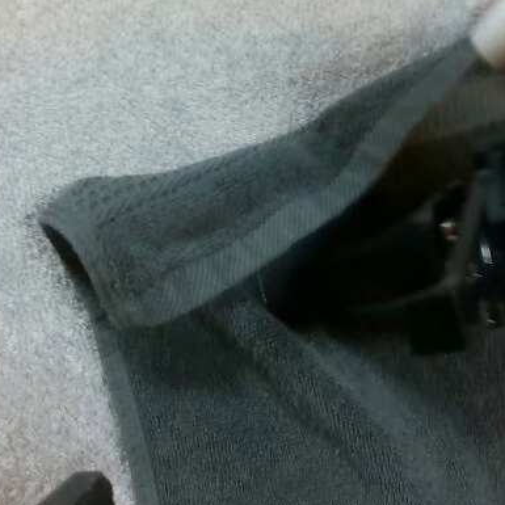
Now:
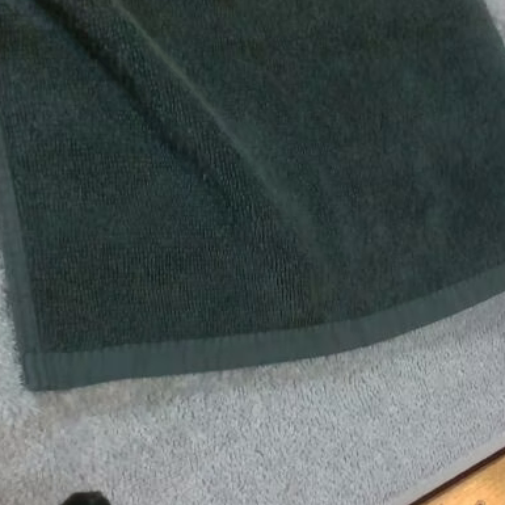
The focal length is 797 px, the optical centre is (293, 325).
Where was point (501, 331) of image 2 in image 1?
out of view
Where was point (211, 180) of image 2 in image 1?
[342, 451]
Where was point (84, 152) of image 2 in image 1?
[220, 441]
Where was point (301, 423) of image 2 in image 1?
out of view
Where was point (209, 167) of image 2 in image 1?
[338, 437]
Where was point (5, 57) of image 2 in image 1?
[144, 355]
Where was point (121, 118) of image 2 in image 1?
[253, 400]
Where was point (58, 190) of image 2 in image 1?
[196, 484]
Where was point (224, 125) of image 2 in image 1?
[351, 390]
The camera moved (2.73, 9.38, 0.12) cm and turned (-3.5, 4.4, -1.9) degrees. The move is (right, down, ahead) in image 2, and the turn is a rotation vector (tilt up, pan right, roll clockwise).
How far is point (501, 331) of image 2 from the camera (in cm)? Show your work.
Same point in image 1: out of view, so can't triangulate
Depth ~ 40.2 cm
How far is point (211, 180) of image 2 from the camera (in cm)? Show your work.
Same point in image 1: (342, 451)
Lens distortion: small
With the camera's turn undone = (342, 451) rotated by (3.5, -4.4, 1.9) degrees = (277, 402)
Parallax in y = 402 - 180 = 222 px
Pixels from centre = 402 - 325 = 77 px
Depth = (focal length * move down - pixels from centre * move ahead) / parallax = (797 * 9.38 - 77 * 0.12) / 222 = (7475.86 - 9.24) / 222 = 7466.62 / 222 = 33.6 cm
